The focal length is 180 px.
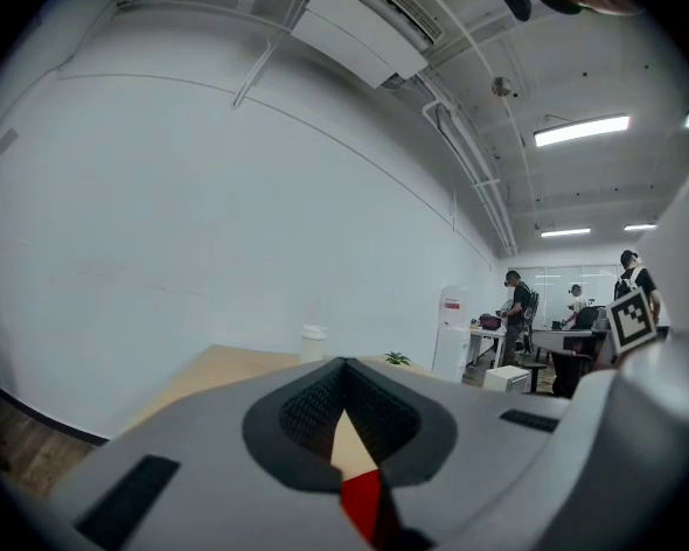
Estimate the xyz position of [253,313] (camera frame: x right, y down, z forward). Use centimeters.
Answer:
(-43.6, 18.4, 78.5)

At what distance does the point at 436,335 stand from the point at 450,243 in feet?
3.83

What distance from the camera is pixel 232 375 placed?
47.2 centimetres

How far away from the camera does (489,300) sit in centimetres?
349.9

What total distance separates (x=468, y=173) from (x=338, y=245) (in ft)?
6.86

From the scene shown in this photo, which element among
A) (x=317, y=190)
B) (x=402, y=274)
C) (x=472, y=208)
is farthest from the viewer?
(x=472, y=208)

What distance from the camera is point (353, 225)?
114.5 cm

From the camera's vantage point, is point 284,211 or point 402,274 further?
point 402,274

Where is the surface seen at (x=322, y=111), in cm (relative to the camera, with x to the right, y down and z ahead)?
(-15.3, -120.3, 100.5)

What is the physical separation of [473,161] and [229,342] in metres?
2.88

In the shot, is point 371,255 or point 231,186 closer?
point 231,186

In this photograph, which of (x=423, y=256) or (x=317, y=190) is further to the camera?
(x=423, y=256)

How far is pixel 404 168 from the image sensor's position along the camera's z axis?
1536mm

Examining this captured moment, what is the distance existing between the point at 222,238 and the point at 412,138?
2.22 meters

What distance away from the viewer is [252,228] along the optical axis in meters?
0.79

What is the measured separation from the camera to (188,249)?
616mm

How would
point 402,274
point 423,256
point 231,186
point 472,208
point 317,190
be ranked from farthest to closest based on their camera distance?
point 472,208 → point 423,256 → point 402,274 → point 317,190 → point 231,186

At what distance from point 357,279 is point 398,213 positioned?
0.73 metres

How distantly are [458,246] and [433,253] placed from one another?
0.81m

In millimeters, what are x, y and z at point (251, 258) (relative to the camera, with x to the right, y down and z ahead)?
(-445, -81, 784)

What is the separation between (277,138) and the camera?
0.83 metres

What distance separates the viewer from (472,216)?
9.089ft

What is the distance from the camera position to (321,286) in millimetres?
1003
